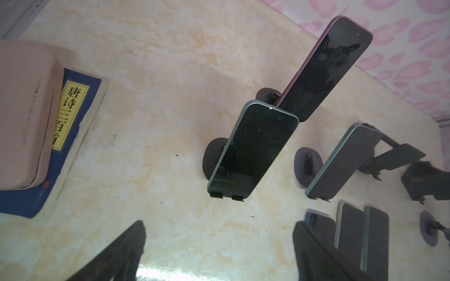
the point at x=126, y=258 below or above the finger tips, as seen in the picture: below
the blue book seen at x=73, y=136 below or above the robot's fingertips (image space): above
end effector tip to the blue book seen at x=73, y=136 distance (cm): 23
